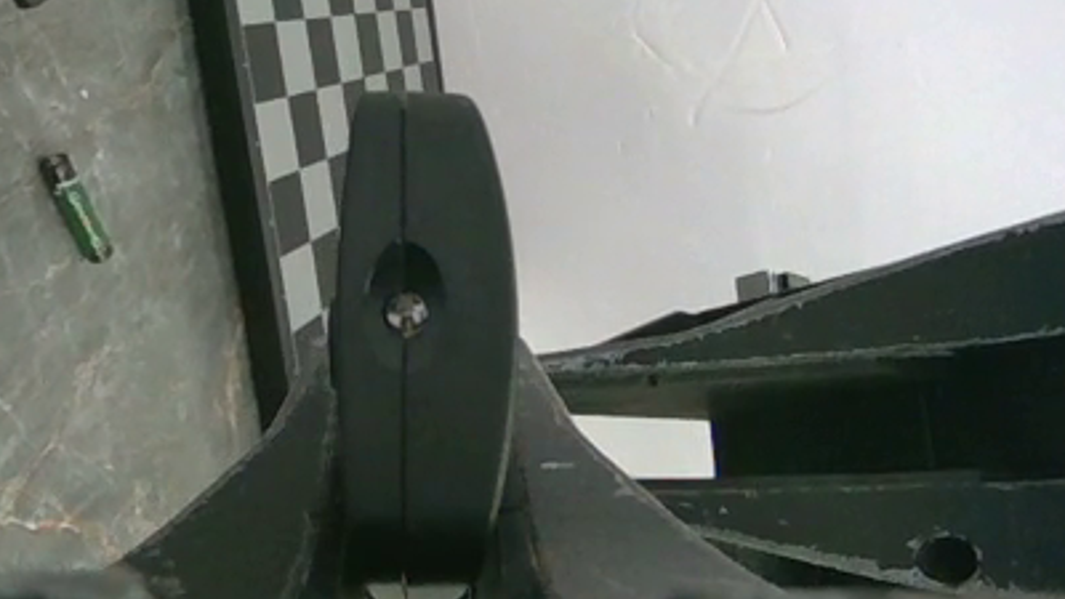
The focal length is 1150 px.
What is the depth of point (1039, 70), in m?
0.738
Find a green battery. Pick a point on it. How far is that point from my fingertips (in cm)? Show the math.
Where the fingertips would meet: at (426, 353), depth ≈ 14.9 cm
Green battery: at (73, 203), depth ≈ 40.6 cm
Forward = object depth - fingertip depth = 40.6 - 14.9 = 25.7 cm
Right of the fingertips ≈ -12.8 cm
Down from the fingertips ≈ -2.0 cm
Straight-line distance = √(forward² + right² + down²) = √(25.7² + (-12.8)² + (-2.0)²) = 28.8 cm
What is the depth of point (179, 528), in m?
0.086
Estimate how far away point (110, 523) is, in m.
0.421
